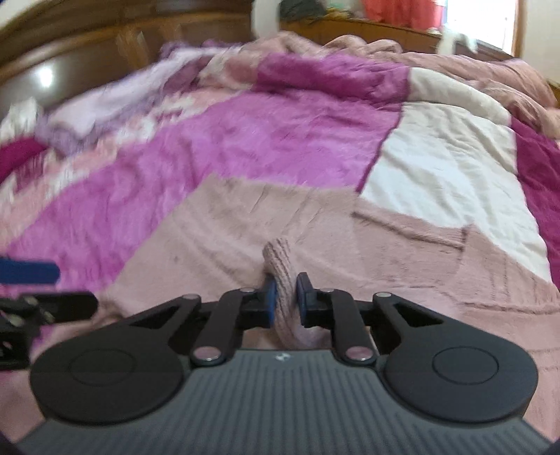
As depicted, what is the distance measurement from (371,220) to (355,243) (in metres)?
0.04

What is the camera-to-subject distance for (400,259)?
0.22 m

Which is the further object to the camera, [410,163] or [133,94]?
[133,94]

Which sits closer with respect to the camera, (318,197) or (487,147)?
(318,197)

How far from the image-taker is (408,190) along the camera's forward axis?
308mm

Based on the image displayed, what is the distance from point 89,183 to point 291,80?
20.12 inches

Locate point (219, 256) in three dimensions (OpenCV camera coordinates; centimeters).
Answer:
(-5.4, 3.3, 21.3)

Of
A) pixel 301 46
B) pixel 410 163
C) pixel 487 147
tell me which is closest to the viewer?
pixel 410 163

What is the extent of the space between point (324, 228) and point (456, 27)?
2.36 m

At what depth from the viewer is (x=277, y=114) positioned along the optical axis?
514 millimetres

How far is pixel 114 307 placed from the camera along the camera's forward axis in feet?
0.54

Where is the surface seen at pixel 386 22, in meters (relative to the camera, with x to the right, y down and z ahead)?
(0.938, -1.767, 1.748)

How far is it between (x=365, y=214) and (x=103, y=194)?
14.03 inches

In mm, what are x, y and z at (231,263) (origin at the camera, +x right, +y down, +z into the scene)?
(-43, 38, 207)

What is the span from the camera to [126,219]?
268mm

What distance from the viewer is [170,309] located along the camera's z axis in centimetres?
7.9

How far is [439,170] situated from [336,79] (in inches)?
13.67

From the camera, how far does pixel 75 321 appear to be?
0.10 metres

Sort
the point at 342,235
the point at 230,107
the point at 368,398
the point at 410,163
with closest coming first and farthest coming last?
the point at 368,398
the point at 342,235
the point at 410,163
the point at 230,107

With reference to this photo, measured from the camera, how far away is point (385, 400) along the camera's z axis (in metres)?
0.04

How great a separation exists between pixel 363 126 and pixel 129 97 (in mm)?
608

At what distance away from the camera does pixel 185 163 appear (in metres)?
0.36

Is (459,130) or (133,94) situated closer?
(459,130)
